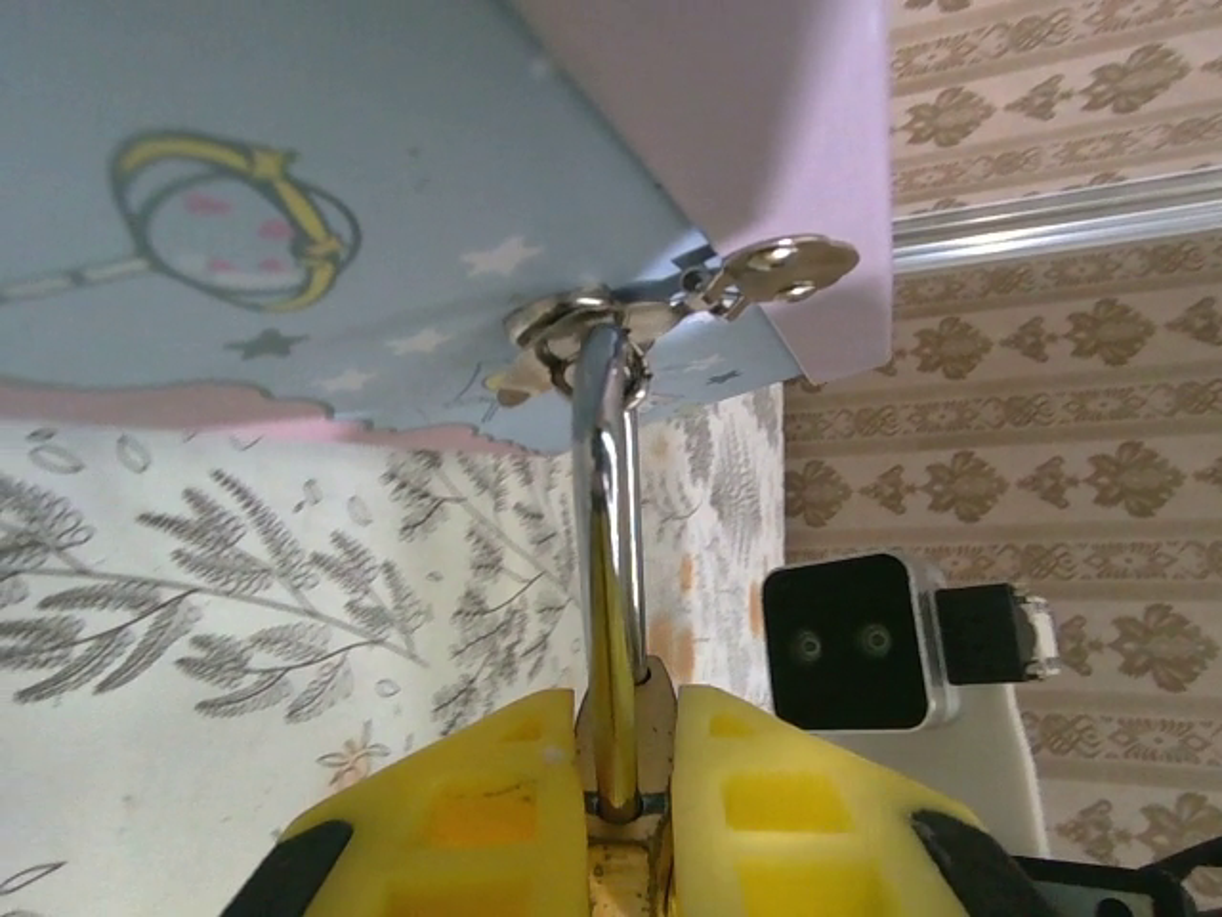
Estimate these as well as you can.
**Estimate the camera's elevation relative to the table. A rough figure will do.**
10 cm.

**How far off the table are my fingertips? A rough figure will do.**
7 cm.

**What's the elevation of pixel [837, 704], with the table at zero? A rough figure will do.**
8 cm.

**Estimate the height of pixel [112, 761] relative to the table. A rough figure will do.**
0 cm.

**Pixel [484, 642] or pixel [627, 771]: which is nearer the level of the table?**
Pixel [484, 642].

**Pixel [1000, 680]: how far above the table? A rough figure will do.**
12 cm.

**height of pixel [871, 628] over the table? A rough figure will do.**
9 cm.

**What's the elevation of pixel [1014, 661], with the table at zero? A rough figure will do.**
12 cm.

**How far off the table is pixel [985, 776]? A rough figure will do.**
12 cm.

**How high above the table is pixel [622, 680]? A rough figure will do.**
7 cm.

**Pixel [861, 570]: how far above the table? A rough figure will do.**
9 cm.

